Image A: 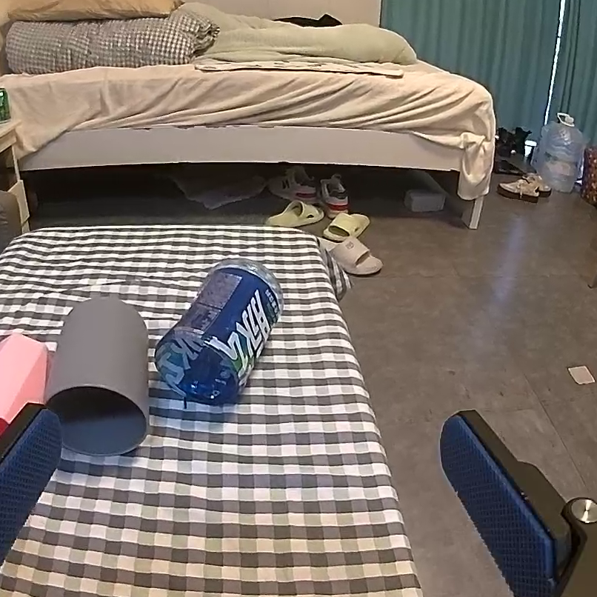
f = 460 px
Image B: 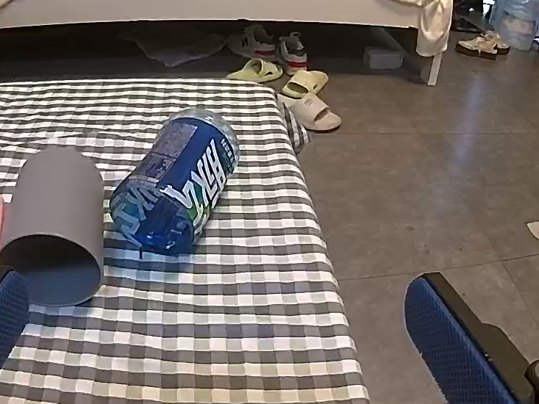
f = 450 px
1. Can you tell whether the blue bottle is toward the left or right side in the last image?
left
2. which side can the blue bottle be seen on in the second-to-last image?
left
